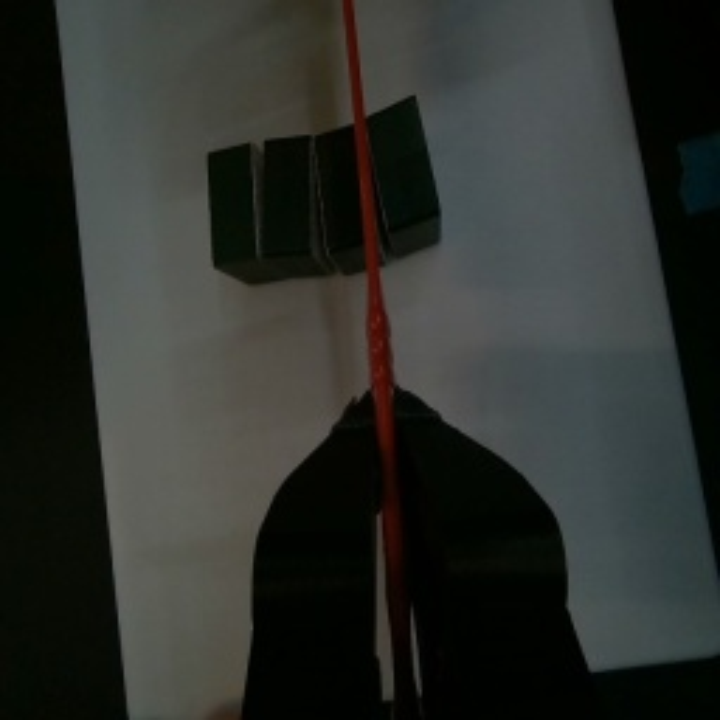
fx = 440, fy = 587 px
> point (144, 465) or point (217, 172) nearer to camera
point (217, 172)
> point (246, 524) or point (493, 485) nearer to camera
point (493, 485)
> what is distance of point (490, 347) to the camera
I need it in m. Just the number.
0.202
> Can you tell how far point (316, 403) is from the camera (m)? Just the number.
0.214
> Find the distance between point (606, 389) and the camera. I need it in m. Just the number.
0.192
